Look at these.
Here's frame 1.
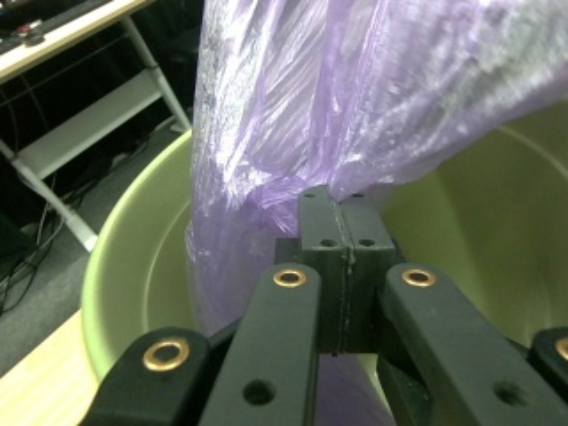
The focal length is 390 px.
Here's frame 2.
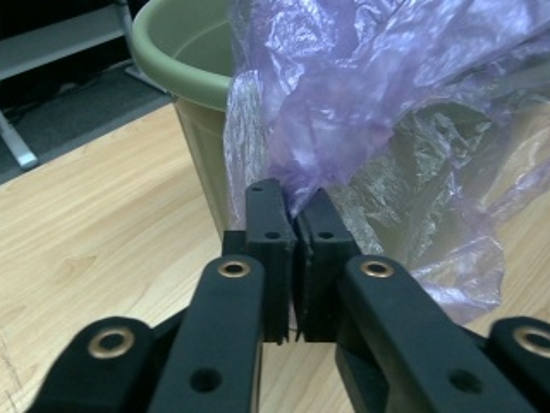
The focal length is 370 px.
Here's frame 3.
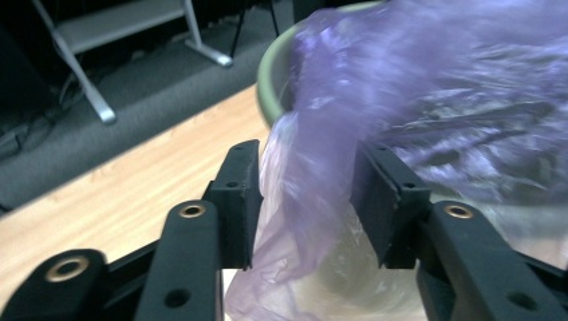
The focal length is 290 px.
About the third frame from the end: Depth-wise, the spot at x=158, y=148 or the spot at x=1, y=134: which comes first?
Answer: spot at x=1, y=134
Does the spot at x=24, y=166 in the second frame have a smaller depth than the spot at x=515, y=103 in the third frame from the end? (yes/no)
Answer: no
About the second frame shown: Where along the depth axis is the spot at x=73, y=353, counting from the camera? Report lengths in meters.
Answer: 0.05
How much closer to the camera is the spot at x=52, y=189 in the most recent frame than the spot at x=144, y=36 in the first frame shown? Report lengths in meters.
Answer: 0.73
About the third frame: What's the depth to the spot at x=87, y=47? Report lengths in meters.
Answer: 1.57
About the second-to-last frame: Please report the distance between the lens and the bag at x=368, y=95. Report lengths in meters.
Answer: 0.10
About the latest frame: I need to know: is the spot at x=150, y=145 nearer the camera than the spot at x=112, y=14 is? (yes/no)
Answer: yes
